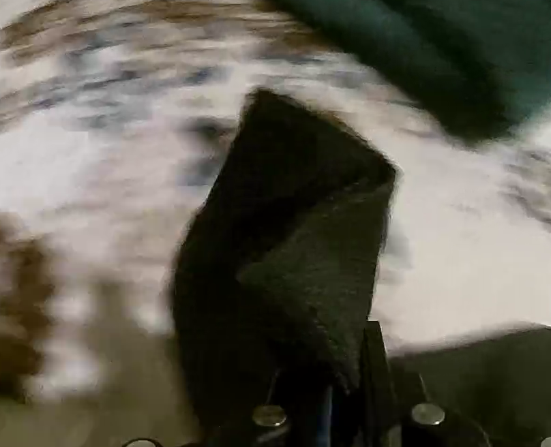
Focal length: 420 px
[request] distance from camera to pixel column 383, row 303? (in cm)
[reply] 31.7
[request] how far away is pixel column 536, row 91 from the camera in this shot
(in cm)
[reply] 48.7
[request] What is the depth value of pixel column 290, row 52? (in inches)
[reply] 19.3
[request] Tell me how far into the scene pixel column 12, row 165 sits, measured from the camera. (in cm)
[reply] 29.8
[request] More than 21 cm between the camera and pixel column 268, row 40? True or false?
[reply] true
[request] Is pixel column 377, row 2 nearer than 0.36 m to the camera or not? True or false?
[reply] false
